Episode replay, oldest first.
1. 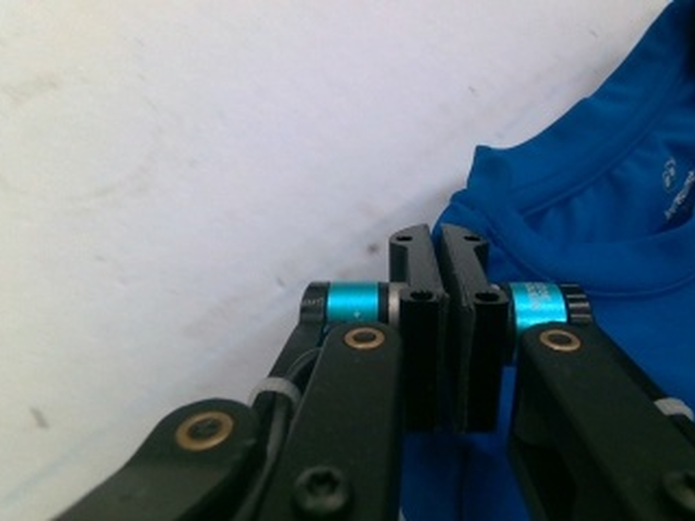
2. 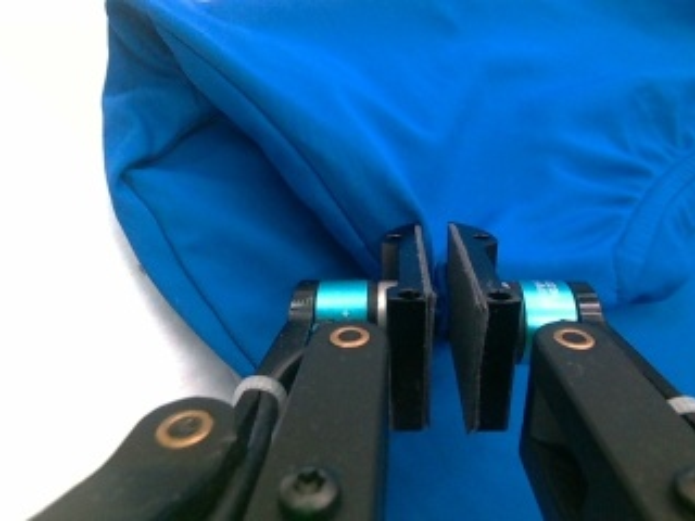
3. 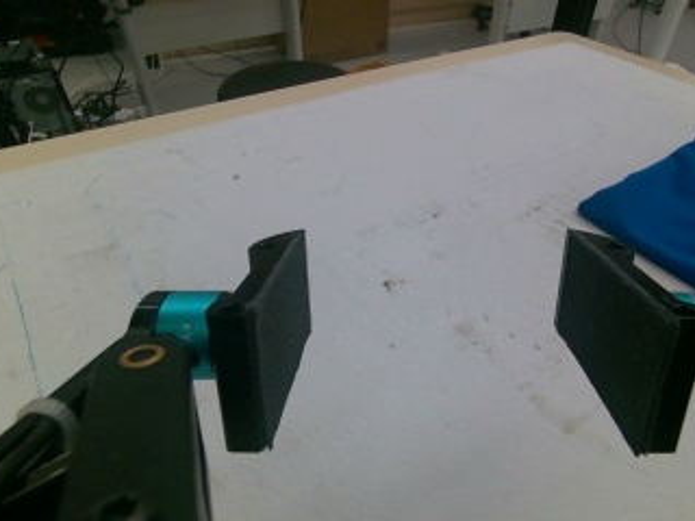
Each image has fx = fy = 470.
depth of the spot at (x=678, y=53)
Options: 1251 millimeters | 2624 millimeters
2624 millimeters
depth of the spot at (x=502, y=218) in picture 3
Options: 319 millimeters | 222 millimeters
319 millimeters
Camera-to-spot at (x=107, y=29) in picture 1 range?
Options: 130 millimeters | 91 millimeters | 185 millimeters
185 millimeters
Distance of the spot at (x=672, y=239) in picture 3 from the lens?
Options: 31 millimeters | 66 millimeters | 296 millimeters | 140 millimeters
296 millimeters
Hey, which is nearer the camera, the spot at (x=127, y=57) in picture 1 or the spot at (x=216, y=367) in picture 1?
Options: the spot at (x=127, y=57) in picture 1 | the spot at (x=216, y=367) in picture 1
the spot at (x=216, y=367) in picture 1
